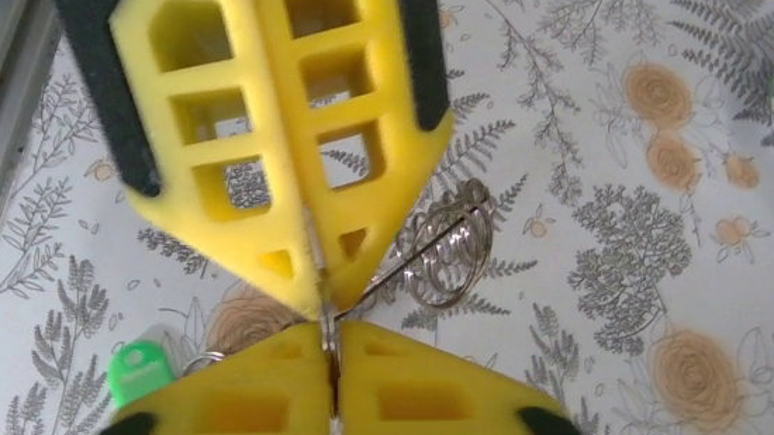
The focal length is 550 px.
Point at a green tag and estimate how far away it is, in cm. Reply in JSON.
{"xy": [141, 369], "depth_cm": 21.1}
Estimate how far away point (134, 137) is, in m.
0.08
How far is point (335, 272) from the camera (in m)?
0.09
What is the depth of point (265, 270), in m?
0.09
